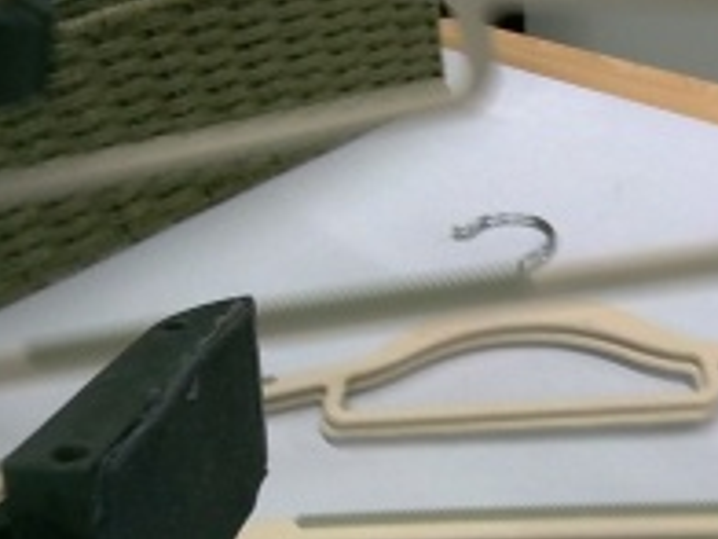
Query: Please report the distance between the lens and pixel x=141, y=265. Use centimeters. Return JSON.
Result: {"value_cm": 44.7}
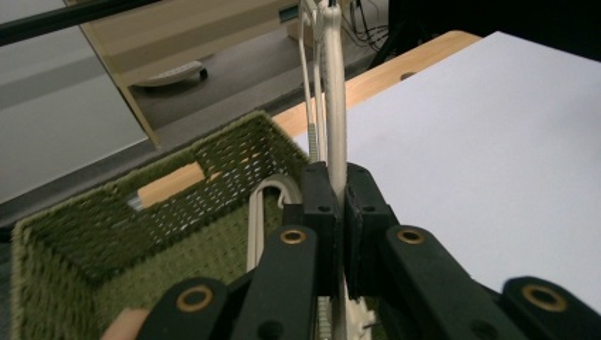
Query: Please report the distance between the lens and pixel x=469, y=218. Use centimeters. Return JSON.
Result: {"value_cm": 36.8}
